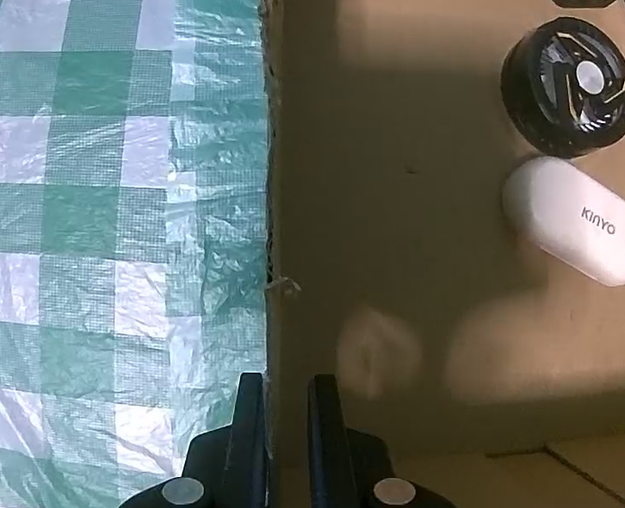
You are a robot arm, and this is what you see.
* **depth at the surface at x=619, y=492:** 17.1 centimetres
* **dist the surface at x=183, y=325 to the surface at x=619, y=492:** 19.2 centimetres
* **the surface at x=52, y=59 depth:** 20.2 centimetres
